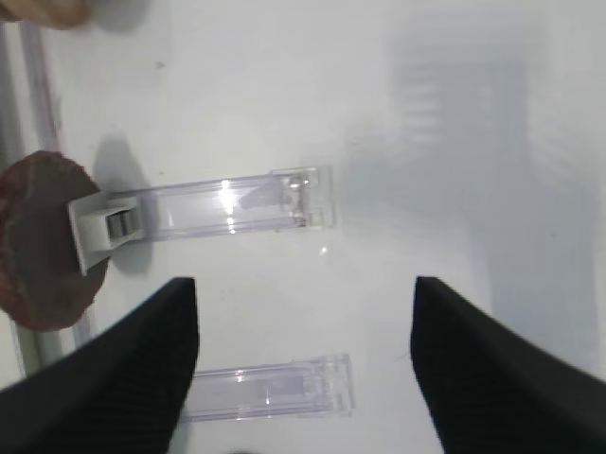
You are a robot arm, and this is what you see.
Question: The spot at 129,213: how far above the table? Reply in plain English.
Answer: Relative to the table, the height of the spot at 129,213 is 15 millimeters.

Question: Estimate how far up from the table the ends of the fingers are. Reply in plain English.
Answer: The fingertips are 165 millimeters off the table.

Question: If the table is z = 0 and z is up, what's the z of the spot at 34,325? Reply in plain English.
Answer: Relative to the table, the height of the spot at 34,325 is 82 millimeters.

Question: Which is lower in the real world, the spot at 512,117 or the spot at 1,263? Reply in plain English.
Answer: Of the spot at 512,117 and the spot at 1,263, the spot at 512,117 is lower.

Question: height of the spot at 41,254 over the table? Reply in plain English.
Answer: Measured up from the table, the spot at 41,254 is at 73 millimeters.

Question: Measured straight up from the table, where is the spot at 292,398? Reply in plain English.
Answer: Measured up from the table, the spot at 292,398 is at 0 millimeters.

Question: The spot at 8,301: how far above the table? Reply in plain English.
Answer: Relative to the table, the height of the spot at 8,301 is 92 millimeters.

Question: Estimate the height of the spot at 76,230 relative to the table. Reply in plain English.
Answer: Measured up from the table, the spot at 76,230 is at 53 millimeters.

